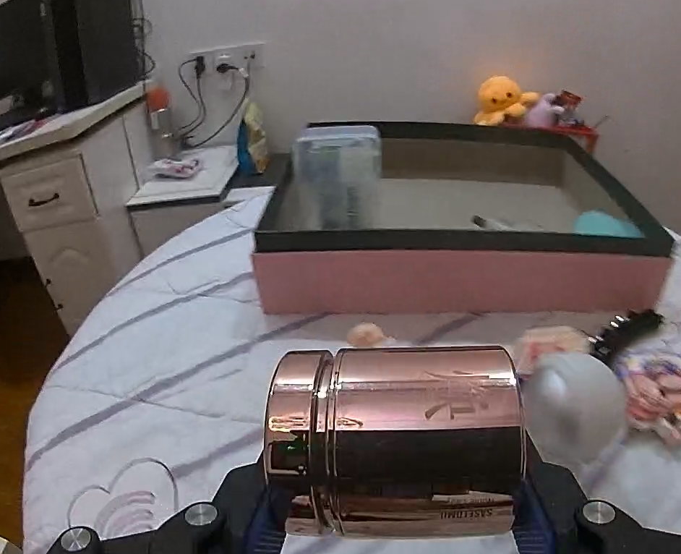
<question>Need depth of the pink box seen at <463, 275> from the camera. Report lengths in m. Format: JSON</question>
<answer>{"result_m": 0.255}</answer>
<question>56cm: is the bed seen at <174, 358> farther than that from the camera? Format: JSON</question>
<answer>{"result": false}</answer>
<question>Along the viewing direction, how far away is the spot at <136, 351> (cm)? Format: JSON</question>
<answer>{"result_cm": 25.2}</answer>
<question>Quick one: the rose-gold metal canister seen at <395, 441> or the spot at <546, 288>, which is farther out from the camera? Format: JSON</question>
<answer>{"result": "spot at <546, 288>"}</answer>
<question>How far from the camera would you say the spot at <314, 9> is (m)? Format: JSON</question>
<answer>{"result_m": 1.174}</answer>
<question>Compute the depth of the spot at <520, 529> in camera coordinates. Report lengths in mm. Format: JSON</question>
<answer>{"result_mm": 82}</answer>
